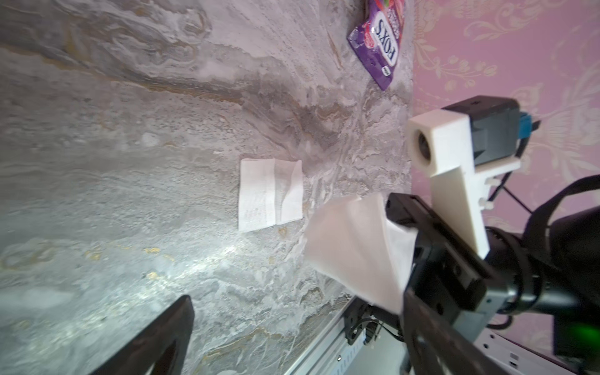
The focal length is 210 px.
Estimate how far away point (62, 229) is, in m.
0.135
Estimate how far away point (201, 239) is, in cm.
19.7
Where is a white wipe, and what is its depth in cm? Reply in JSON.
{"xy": [272, 189], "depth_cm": 24.3}
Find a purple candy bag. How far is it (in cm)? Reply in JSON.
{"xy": [373, 38], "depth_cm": 32.6}
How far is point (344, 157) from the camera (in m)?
0.346
